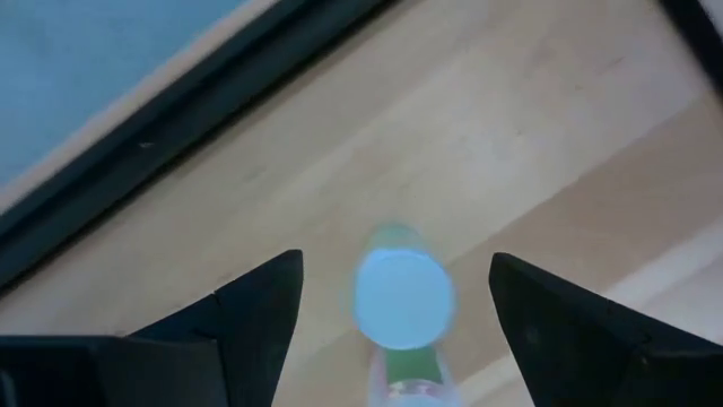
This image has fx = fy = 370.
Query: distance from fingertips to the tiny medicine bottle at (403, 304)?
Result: The fingertips are 0.7 inches from the tiny medicine bottle at (403, 304).
